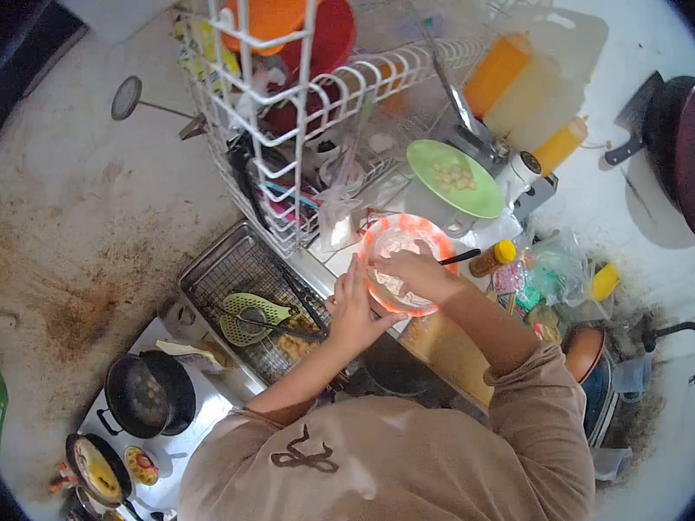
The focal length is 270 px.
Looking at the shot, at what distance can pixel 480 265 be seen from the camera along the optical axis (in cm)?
51.4

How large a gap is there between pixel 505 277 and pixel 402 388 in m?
0.762

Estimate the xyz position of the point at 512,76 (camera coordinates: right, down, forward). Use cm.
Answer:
(31.2, -35.5, 34.3)

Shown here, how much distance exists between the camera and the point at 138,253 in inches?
17.24

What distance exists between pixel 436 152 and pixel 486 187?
0.119 m

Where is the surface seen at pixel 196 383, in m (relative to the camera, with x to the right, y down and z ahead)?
(-0.368, 0.294, 0.521)

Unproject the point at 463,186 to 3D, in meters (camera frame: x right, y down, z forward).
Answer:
(0.208, -0.134, 0.437)

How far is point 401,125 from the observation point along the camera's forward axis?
56.9 centimetres

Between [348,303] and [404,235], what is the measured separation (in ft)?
0.635

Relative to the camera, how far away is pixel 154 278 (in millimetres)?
530

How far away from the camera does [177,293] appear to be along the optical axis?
2.100ft

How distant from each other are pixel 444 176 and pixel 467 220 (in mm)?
186

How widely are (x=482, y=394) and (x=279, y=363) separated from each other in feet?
1.623

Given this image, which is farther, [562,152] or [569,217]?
[569,217]

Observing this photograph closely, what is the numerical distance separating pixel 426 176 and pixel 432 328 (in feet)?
0.901

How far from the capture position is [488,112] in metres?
0.435

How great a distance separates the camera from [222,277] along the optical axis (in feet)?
2.254

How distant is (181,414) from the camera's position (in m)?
0.477

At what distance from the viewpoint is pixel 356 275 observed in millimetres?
413
